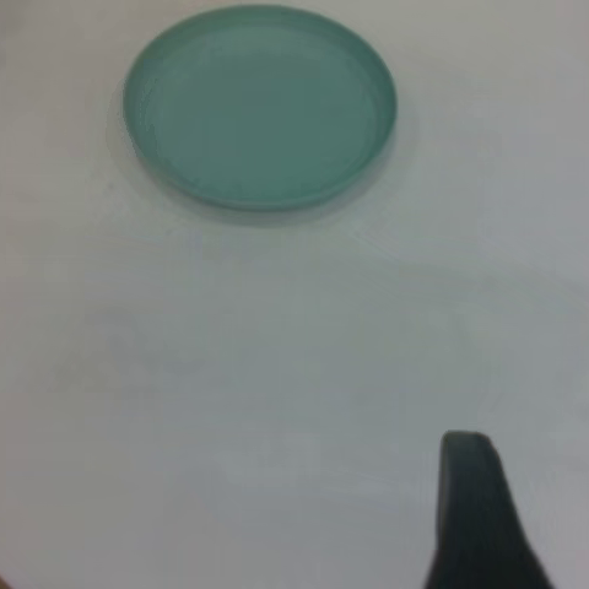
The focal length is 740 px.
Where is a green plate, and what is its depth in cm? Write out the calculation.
Location: (261, 106)
Edge pixels: (123, 108), (396, 108)
Apparent span = 396 - 123 = 273 px
Real span ≈ 20.7 cm
Distance = focal length × real span / apparent span = 740 × 20.7 / 273 = 56.1 cm
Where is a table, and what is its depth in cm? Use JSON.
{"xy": [296, 368], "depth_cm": 47.2}
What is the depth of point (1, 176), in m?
0.541
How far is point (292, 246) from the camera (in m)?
0.521
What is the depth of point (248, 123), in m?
0.573
